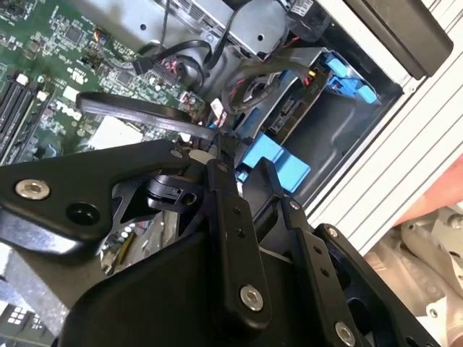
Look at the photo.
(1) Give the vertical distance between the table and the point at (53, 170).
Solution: It's 10.7 in up.
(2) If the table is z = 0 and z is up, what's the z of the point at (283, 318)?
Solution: It's 11.8 in up.
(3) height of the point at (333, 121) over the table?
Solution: It's 4.2 in up.
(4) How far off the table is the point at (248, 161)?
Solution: Its height is 5.9 in.
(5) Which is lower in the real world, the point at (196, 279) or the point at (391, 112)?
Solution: The point at (391, 112) is lower.
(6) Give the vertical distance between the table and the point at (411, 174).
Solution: Its height is 0.0 in.
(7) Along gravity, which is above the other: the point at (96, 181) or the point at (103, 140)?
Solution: The point at (96, 181) is higher.
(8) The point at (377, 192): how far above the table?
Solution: It's 0.0 in up.
